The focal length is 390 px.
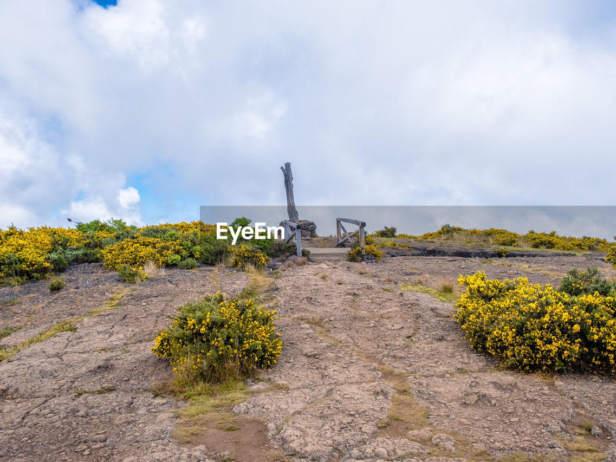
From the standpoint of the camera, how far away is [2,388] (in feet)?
16.6

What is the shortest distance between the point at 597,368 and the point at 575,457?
87.9 inches

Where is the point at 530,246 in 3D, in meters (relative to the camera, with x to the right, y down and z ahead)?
(11.75, 0.84, 20.81)

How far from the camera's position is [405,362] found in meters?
5.57

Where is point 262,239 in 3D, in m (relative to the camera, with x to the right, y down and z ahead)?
(-1.74, 0.34, 14.93)

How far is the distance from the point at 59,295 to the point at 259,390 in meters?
7.43

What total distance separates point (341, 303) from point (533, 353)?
3.95 meters

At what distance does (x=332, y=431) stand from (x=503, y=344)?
10.1 feet

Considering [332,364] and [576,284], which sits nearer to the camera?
[332,364]

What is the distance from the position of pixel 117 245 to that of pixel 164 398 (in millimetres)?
9643

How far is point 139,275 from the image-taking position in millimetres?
11051

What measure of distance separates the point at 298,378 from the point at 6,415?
335cm

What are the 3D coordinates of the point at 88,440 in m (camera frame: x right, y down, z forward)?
(-2.13, 2.03, 3.79)

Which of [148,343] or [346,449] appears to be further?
[148,343]

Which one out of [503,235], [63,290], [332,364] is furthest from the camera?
[503,235]

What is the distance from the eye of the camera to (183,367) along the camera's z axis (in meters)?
5.05

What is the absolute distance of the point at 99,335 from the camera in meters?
7.05

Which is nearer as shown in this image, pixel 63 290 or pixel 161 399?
pixel 161 399

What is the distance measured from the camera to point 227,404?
4466mm

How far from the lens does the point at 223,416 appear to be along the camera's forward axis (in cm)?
420

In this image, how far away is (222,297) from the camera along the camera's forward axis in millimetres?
6609

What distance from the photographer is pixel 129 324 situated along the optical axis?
25.1 feet

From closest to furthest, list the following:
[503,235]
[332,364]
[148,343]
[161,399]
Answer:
[161,399]
[332,364]
[148,343]
[503,235]
